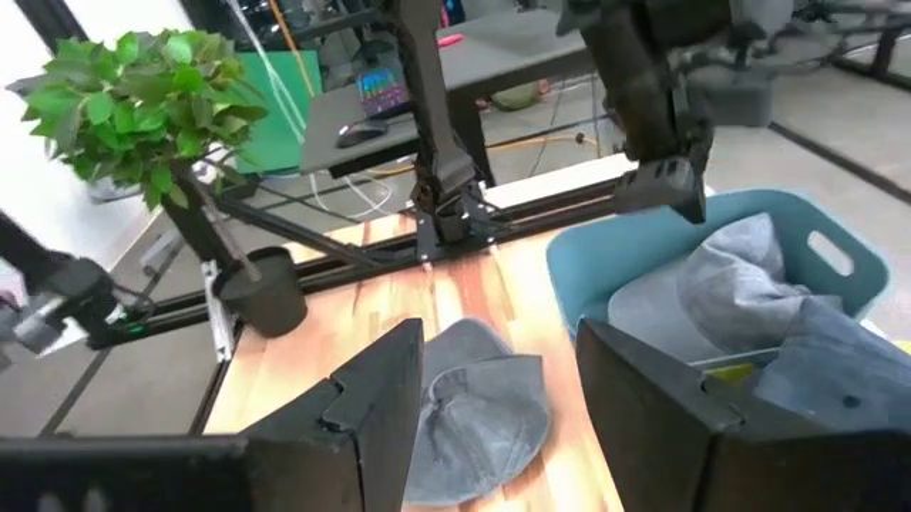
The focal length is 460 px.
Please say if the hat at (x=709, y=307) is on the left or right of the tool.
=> right
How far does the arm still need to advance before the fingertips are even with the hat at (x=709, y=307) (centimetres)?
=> 30.5
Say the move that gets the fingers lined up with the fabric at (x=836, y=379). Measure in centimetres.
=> right by 24.4, down by 13.3
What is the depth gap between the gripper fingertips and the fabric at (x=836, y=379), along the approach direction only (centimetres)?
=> 16.7
